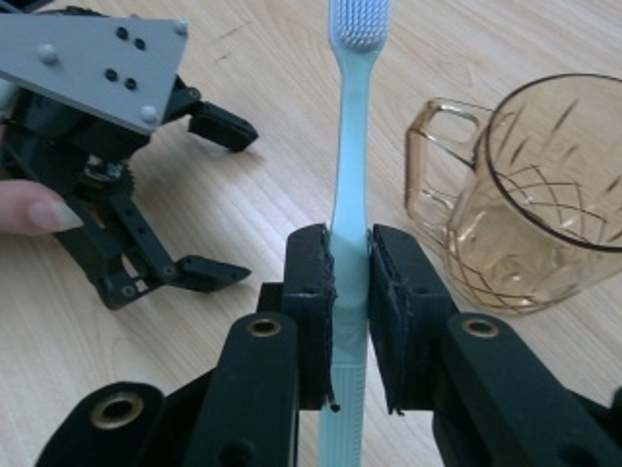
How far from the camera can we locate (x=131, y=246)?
0.203 m

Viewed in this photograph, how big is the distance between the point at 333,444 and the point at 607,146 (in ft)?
0.543

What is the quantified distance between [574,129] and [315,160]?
5.80 inches

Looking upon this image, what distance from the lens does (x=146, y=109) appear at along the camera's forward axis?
6.31 inches

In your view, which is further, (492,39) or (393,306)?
(492,39)

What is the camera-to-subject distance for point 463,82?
300 mm

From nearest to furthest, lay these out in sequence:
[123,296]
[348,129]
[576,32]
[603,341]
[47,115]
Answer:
[348,129] < [47,115] < [123,296] < [603,341] < [576,32]

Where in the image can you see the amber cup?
(572, 183)

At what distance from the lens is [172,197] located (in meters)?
0.274

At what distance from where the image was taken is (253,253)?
253mm

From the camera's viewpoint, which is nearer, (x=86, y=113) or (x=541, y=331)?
(x=86, y=113)

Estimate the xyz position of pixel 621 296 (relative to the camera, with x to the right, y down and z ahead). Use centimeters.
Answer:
(16.7, 3.4, 22.5)

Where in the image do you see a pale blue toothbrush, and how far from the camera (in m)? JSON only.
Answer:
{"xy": [348, 146], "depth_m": 0.104}

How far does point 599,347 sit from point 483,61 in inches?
8.17

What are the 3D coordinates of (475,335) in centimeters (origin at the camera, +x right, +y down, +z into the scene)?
(2.7, 1.7, 7.0)

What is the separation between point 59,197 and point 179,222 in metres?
0.089

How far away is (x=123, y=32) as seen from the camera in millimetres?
166

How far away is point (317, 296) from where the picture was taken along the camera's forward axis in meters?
0.078

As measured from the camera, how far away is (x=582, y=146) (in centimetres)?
18.4
